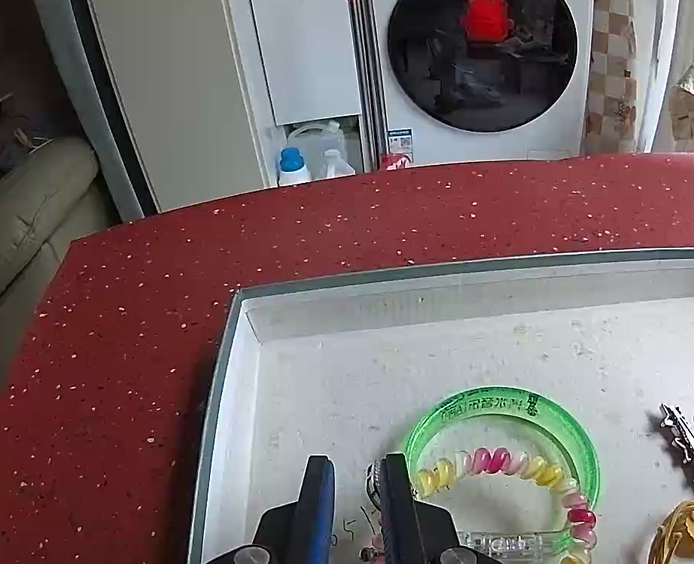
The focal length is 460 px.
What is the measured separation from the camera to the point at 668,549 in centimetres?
11.2

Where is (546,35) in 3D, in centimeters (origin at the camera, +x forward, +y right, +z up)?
(100.2, 49.9, 65.7)

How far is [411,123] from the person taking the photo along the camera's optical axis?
118.0 centimetres

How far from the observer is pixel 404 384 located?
0.656ft

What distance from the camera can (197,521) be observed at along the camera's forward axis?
131 millimetres

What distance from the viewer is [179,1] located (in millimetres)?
707

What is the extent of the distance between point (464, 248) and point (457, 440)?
0.134m

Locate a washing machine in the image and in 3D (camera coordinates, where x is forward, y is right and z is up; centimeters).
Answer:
[475,24], at (99.7, 30.7, 65.0)

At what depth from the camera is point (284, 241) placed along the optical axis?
0.307m

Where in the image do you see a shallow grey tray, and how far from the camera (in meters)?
(580, 276), 0.210 meters

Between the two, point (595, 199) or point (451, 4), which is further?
point (451, 4)

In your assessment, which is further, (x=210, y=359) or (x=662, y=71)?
(x=662, y=71)

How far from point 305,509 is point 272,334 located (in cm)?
14.5

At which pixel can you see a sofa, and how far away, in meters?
(1, 242), 0.613 meters

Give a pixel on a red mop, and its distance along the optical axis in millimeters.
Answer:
(362,32), 863 millimeters

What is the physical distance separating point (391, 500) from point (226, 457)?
0.301 feet

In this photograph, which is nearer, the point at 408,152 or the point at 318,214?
the point at 318,214

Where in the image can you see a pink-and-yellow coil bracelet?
(512, 464)

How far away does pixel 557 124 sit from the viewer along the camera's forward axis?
1.176 metres

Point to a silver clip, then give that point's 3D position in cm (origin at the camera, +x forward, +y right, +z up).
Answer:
(693,453), at (14.3, 14.4, -6.5)

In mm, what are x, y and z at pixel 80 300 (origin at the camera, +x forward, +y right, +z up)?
(296, -192, -8)

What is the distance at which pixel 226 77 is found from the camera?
2.681 ft

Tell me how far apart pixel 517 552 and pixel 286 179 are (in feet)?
3.597
